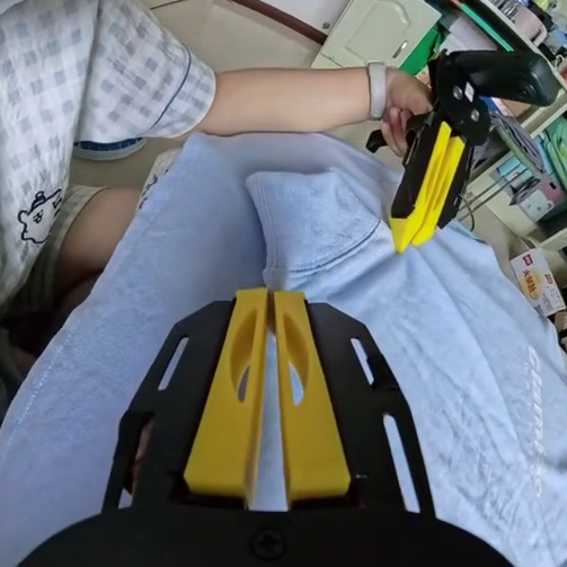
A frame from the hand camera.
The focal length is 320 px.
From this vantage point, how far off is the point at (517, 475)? 320 millimetres
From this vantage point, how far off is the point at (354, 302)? 298 millimetres
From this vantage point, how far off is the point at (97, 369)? 203 millimetres
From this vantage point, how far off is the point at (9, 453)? 149 millimetres
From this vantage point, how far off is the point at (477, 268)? 483 millimetres
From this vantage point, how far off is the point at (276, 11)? 2474 millimetres
